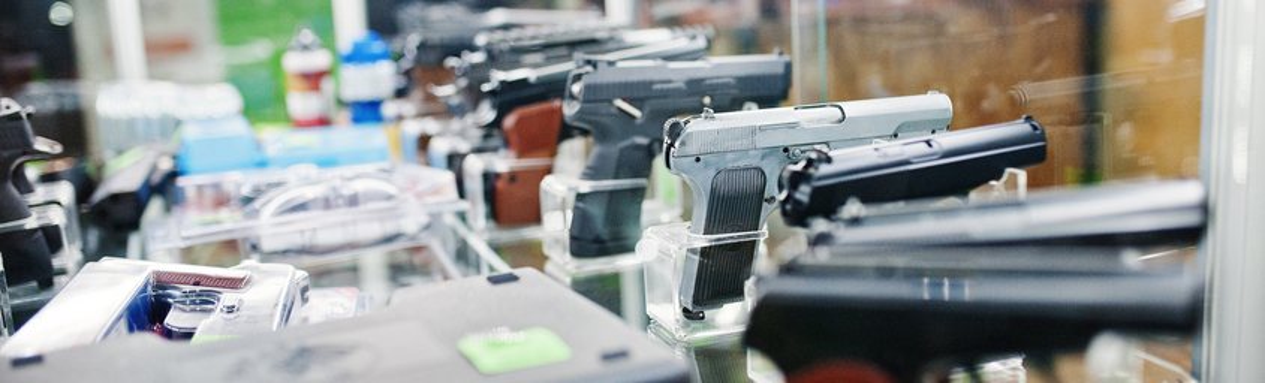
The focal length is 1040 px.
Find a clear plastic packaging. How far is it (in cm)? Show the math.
Location: (319, 223)
Opposite edges: (148, 226), (451, 229)
Span in the image = sqrt((451 - 148)**2 + (229 - 226)**2) = 303 px
Physical span ~ 23.3 cm
Depth = focal length * physical span / span in the image = 1040 * 23.3 / 303 = 80.0 cm
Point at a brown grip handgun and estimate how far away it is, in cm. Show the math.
Location: (520, 147)
Opposite edges: (509, 225), (542, 102)
Span in the image = sqrt((542 - 509)**2 + (225 - 102)**2) = 127 px
Physical span ~ 11.2 cm
Depth = focal length * physical span / span in the image = 1040 * 11.2 / 127 = 91.7 cm
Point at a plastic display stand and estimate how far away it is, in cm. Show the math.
Location: (669, 280)
Opposite edges: (656, 226), (720, 335)
Span in the image = sqrt((720 - 656)**2 + (335 - 226)**2) = 126 px
Physical span ~ 7.3 cm
Depth = focal length * physical span / span in the image = 1040 * 7.3 / 126 = 60.3 cm
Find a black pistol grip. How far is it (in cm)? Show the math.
Location: (728, 219)
Opposite edges: (711, 307), (744, 166)
Span in the image = sqrt((744 - 711)**2 + (307 - 166)**2) = 145 px
Physical span ~ 8.3 cm
Depth = focal length * physical span / span in the image = 1040 * 8.3 / 145 = 59.5 cm
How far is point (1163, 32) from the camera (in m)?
0.507
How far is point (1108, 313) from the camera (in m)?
0.404
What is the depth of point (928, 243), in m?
0.418
